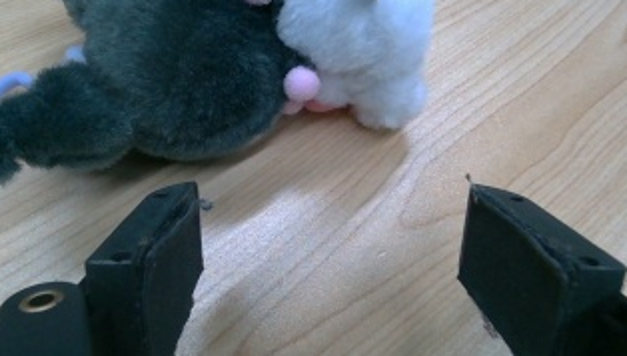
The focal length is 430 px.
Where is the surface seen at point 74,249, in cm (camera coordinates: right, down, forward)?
(-6.9, 2.0, 12.0)

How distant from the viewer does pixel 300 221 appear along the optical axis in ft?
0.420

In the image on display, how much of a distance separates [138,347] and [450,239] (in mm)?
91

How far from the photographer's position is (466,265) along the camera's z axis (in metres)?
0.095

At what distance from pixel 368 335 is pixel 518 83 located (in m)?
0.110

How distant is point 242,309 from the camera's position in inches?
4.46

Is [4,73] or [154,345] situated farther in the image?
[4,73]

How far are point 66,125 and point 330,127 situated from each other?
0.263ft

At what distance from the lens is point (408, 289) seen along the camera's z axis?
0.118 metres

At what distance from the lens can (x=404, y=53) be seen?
0.389 ft

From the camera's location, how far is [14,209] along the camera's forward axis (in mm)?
126

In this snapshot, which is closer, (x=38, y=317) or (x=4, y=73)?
(x=38, y=317)

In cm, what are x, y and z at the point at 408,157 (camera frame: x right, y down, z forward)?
(3.1, -0.7, 14.3)

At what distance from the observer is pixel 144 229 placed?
0.075 m

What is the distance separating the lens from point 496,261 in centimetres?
8.4

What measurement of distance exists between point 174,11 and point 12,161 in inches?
2.04

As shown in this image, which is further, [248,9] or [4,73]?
[4,73]

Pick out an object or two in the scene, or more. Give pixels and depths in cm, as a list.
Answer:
- plush toy (198, 59): 10.5 cm
